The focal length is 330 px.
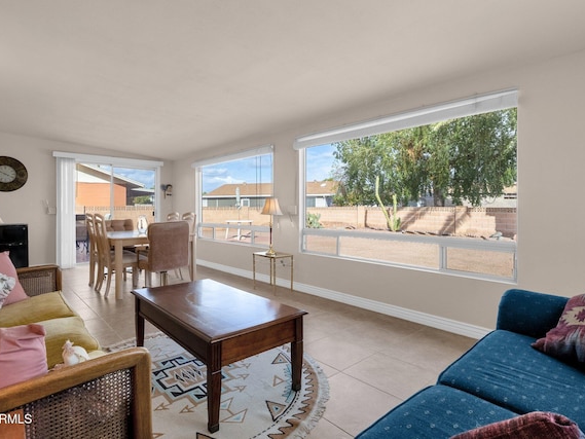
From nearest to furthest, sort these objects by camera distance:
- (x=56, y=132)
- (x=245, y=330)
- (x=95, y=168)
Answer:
(x=245, y=330) < (x=56, y=132) < (x=95, y=168)

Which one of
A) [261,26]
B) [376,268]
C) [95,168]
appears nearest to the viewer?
[261,26]

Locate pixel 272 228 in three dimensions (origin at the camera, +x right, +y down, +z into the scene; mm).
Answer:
(-290, 138, 4949)

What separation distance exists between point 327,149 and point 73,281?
4235 millimetres

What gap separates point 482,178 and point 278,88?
2075 millimetres

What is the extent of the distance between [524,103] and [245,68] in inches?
90.0

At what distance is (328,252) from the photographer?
425cm

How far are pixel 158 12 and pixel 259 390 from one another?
2478 millimetres

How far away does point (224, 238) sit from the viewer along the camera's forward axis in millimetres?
6039

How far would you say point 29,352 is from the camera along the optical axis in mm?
1025

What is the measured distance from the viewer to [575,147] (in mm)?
2423

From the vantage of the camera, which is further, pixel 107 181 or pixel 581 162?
pixel 107 181

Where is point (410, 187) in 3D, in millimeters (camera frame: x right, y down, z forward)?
(1213, -327, 3445)

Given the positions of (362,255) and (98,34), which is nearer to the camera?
(98,34)

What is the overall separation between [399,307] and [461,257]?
79 cm

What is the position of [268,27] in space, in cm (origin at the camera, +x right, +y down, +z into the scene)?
(-16, -131, 227)

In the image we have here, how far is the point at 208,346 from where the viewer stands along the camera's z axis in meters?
1.65

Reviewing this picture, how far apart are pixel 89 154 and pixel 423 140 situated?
6.04 metres

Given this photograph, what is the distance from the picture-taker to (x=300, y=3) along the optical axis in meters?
2.01

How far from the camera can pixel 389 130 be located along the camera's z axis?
3.46m

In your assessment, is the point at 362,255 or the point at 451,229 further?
the point at 362,255

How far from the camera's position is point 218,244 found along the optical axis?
19.8 ft

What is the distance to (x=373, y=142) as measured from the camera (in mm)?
3743
